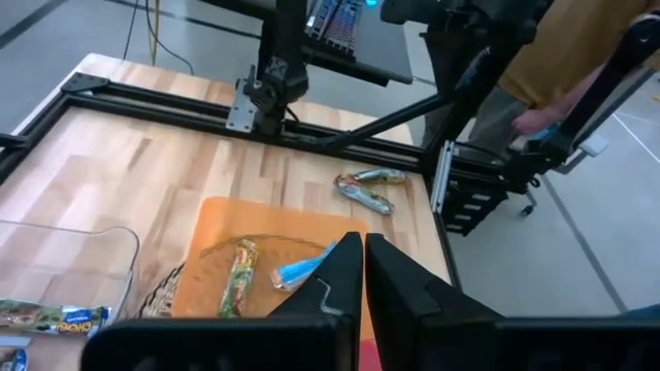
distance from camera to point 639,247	227.2 cm.
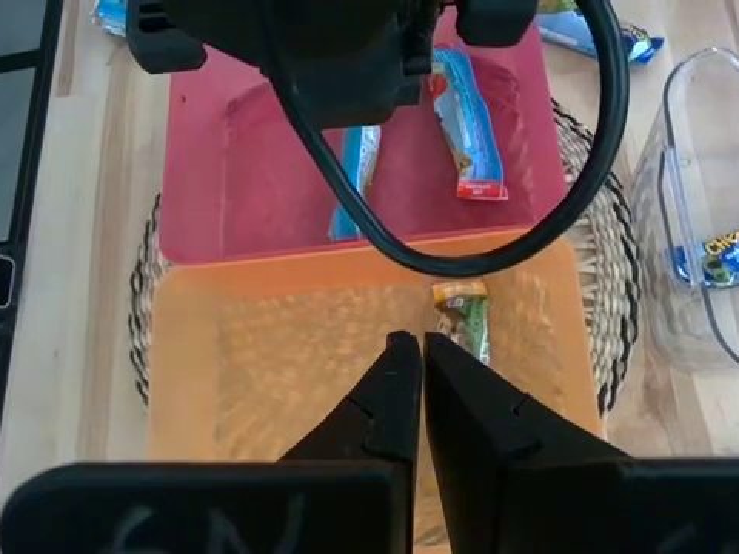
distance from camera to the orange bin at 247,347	36.9 cm.
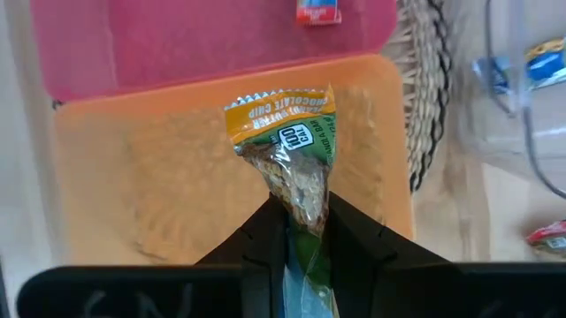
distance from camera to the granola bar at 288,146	8.8 cm.
